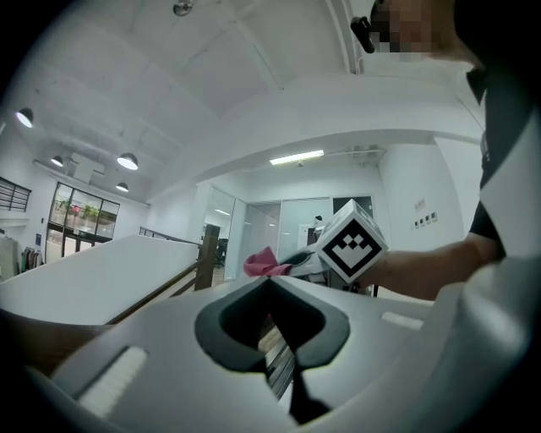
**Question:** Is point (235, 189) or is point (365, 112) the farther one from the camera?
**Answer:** point (235, 189)

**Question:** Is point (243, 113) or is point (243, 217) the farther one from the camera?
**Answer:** point (243, 217)

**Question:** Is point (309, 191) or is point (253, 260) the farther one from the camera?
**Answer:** point (309, 191)

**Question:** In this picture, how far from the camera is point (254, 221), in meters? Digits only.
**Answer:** 3.53

